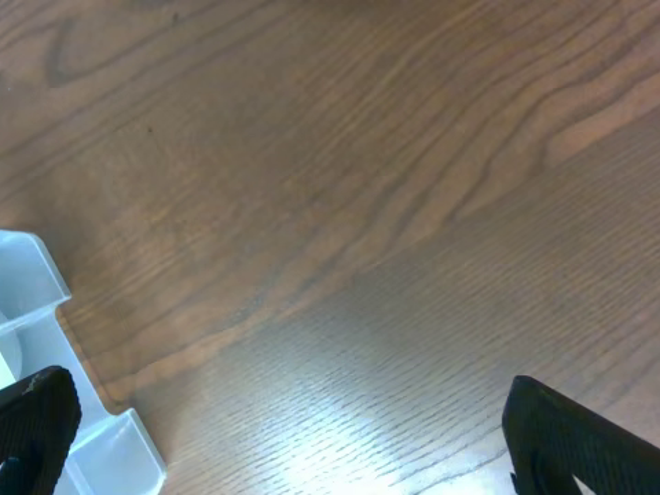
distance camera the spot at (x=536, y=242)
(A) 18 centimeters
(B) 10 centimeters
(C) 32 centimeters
(C) 32 centimeters
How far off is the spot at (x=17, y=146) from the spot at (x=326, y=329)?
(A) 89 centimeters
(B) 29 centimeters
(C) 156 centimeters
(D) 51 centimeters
(B) 29 centimeters
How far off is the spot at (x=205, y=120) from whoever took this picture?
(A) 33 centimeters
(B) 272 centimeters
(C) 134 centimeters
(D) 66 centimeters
(A) 33 centimeters
